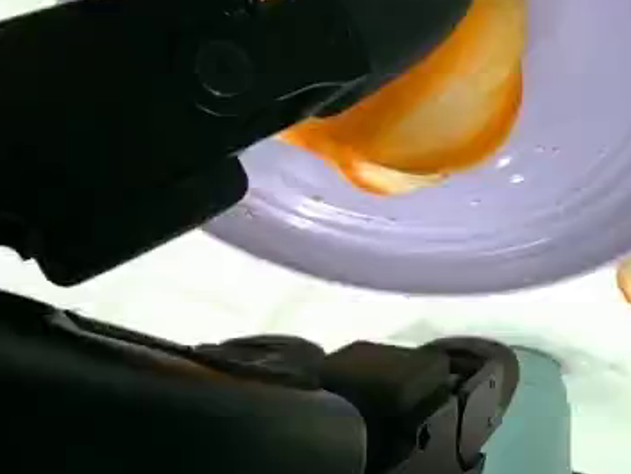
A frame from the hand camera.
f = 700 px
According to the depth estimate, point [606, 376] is 393 millimetres from the camera.
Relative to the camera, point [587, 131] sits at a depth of 219 millimetres.
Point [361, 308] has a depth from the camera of 374 millimetres.
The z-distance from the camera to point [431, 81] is 167 millimetres.
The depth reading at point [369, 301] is 365 millimetres.
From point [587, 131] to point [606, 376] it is 224 millimetres.
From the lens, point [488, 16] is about 164 millimetres away.
